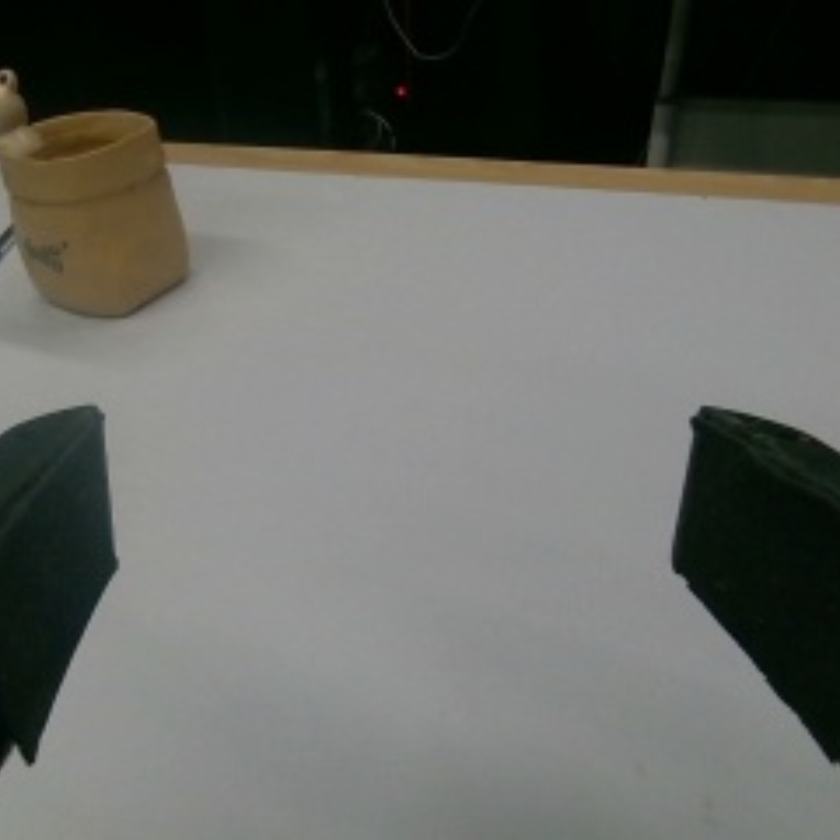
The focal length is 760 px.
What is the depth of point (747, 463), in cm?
8.7
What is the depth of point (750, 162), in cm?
147.3
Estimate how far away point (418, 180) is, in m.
0.454
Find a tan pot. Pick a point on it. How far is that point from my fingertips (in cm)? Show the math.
Where the fingertips would meet: at (387, 478), depth ≈ 11.2 cm
Tan pot: at (96, 211), depth ≈ 32.8 cm
Ahead = object depth - fingertip depth = 32.8 - 11.2 = 21.6 cm
Right of the fingertips ≈ -10.8 cm
Down from the fingertips ≈ -9.9 cm
Total distance = sqrt(ahead^2 + right^2 + down^2) = sqrt(21.6^2 + (-10.8)^2 + (-9.9)^2) = 26.1 cm
